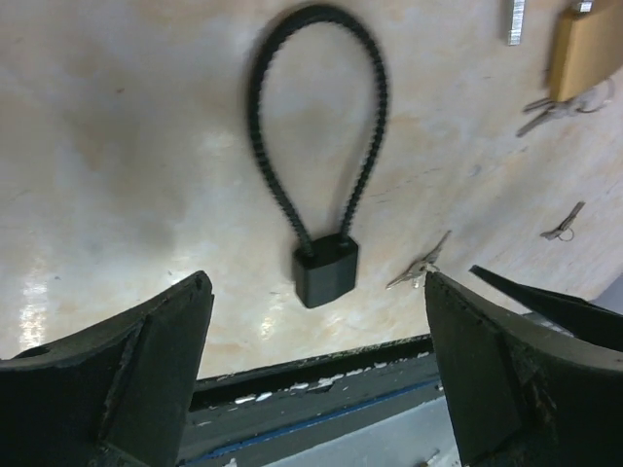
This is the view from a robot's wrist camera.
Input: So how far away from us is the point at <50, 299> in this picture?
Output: 145 millimeters
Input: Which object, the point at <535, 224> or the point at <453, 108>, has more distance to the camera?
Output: the point at <535, 224>
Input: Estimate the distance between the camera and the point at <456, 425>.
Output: 115 millimeters
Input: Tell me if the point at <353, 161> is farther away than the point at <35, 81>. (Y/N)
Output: Y
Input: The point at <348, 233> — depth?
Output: 193 millimeters
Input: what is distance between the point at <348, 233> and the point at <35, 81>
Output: 136 millimeters
